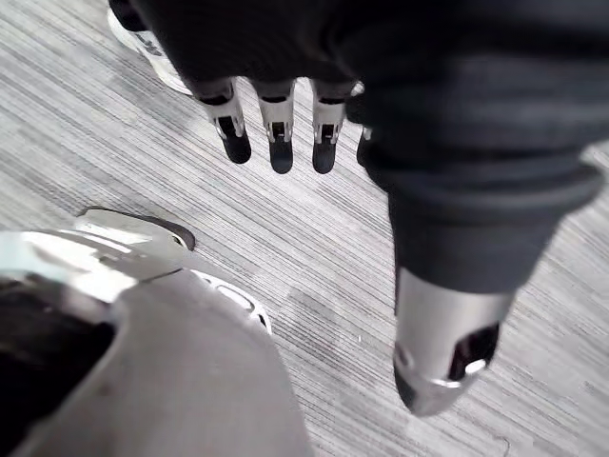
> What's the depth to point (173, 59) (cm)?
Point (173, 59) sits about 8.9 cm away.
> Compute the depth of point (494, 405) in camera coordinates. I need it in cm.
Its depth is about 63.6 cm.
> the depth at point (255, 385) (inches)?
That's 5.9 in.
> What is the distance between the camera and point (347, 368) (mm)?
I'd estimate 578 mm.
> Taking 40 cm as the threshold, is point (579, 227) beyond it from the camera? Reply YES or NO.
YES
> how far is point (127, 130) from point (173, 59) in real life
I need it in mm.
Close to 609 mm.
